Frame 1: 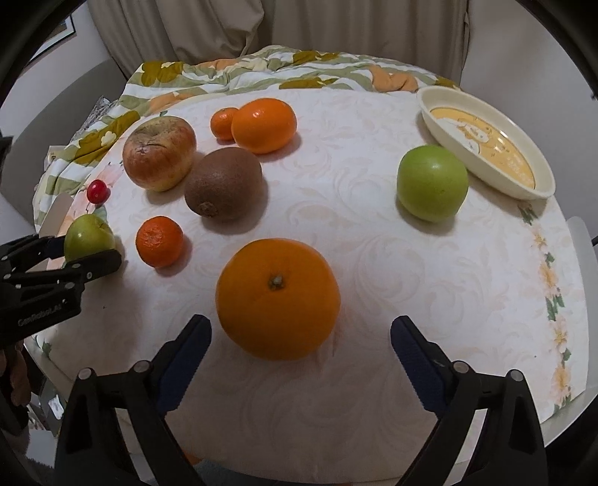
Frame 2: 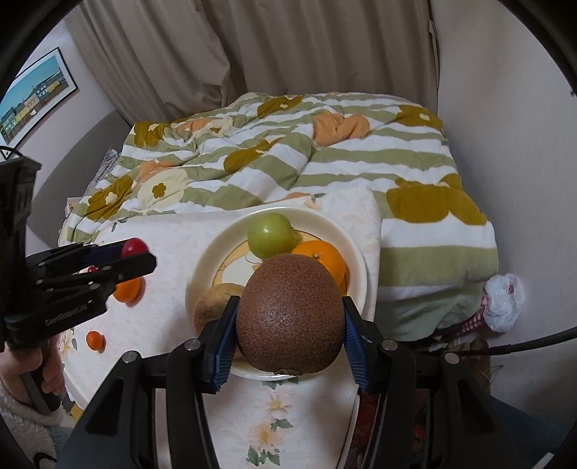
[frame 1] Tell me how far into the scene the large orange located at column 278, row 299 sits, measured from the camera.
~0.085 meters
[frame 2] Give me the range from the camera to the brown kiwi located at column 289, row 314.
~0.088 meters
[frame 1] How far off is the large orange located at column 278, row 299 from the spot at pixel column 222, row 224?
~0.096 meters
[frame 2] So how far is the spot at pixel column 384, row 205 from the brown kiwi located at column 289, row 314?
~0.399 meters
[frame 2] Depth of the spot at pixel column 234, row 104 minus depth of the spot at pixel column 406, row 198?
~0.629 meters
